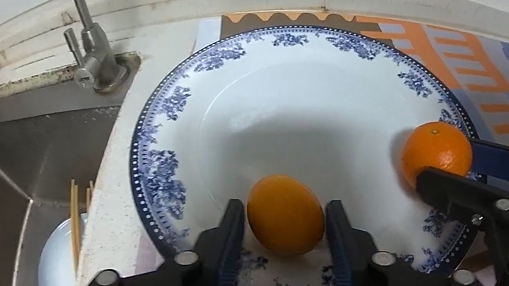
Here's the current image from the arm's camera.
Was the camera aimed too far right to have the smaller orange near (435, 143) centred?
no

If the arm on the image's left takes whichever of the two is further left, which does it take, the yellow fruit near (286, 218) or the smaller orange near (435, 143)?
the yellow fruit

